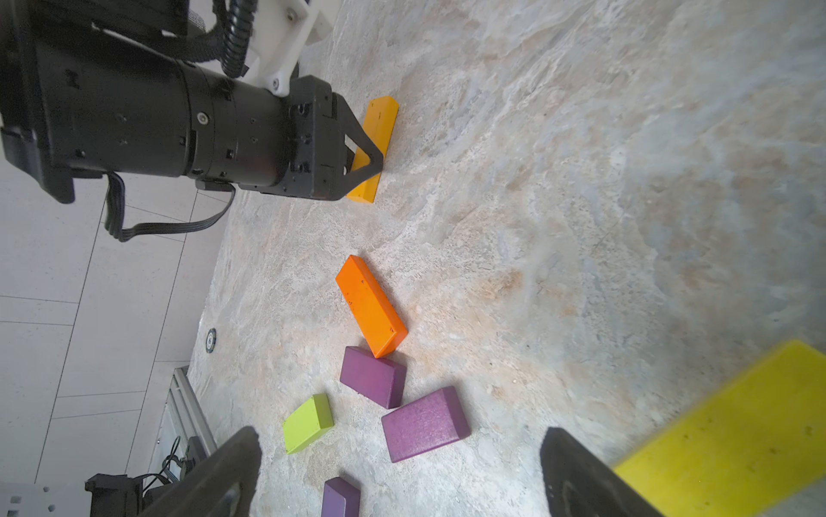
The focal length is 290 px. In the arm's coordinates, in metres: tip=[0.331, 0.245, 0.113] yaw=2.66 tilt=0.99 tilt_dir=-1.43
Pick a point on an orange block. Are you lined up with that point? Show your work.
Orange block: at (383, 329)
Going straight down, the gripper lands at: (516, 408)
Gap right in the picture ~ -0.093 m
Gap up in the picture ~ 0.047 m
Picture right, in the arm's axes = (cos(yaw), sin(yaw)) = (cos(2.66), sin(2.66)) = (-0.886, 0.463)
Picture up, in the arm's axes = (-sin(yaw), cos(yaw)) = (-0.463, -0.886)
Move = gap right * picture right + gap up * picture up = -0.093 * (-0.886, 0.463) + 0.047 * (-0.463, -0.886) = (0.061, -0.085) m
New position = tip + move = (0.331, 0.245) + (0.061, -0.085) = (0.392, 0.160) m
Length of the move = sqrt(0.061**2 + (-0.085)**2) = 0.105 m
Lined up (within 0.02 m)? 0.105 >= 0.02, so no
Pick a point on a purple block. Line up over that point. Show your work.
Purple block: at (428, 424)
Going straight down, the gripper lands at: (516, 408)
Gap right in the picture ~ -0.053 m
Gap up in the picture ~ -0.012 m
Picture right, in the arm's axes = (cos(yaw), sin(yaw)) = (cos(2.66), sin(2.66)) = (-0.886, 0.463)
Picture up, in the arm's axes = (-sin(yaw), cos(yaw)) = (-0.463, -0.886)
Move = gap right * picture right + gap up * picture up = -0.053 * (-0.886, 0.463) + (-0.012) * (-0.463, -0.886) = (0.053, -0.014) m
New position = tip + move = (0.331, 0.245) + (0.053, -0.014) = (0.384, 0.231) m
Length of the move = sqrt(0.053**2 + (-0.014)**2) = 0.055 m
Lined up already (within 0.02 m)? 0.055 >= 0.02, so no
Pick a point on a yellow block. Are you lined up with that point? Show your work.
Yellow block: at (741, 453)
Going straight down, the gripper lands at: (516, 408)
Gap right in the picture ~ 0.085 m
Gap up in the picture ~ -0.004 m
Picture right, in the arm's axes = (cos(yaw), sin(yaw)) = (cos(2.66), sin(2.66)) = (-0.886, 0.463)
Picture up, in the arm's axes = (-sin(yaw), cos(yaw)) = (-0.463, -0.886)
Move = gap right * picture right + gap up * picture up = 0.085 * (-0.886, 0.463) + (-0.004) * (-0.463, -0.886) = (-0.073, 0.043) m
New position = tip + move = (0.331, 0.245) + (-0.073, 0.043) = (0.258, 0.288) m
Length of the move = sqrt((-0.073)**2 + 0.043**2) = 0.085 m
Lined up (within 0.02 m)? 0.085 >= 0.02, so no
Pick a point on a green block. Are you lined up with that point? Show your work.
Green block: at (308, 422)
Going straight down, the gripper lands at: (516, 408)
Gap right in the picture ~ -0.193 m
Gap up in the picture ~ -0.028 m
Picture right, in the arm's axes = (cos(yaw), sin(yaw)) = (cos(2.66), sin(2.66)) = (-0.886, 0.463)
Picture up, in the arm's axes = (-sin(yaw), cos(yaw)) = (-0.463, -0.886)
Move = gap right * picture right + gap up * picture up = -0.193 * (-0.886, 0.463) + (-0.028) * (-0.463, -0.886) = (0.184, -0.065) m
New position = tip + move = (0.331, 0.245) + (0.184, -0.065) = (0.515, 0.180) m
Length of the move = sqrt(0.184**2 + (-0.065)**2) = 0.195 m
Lined up (within 0.02 m)? 0.195 >= 0.02, so no
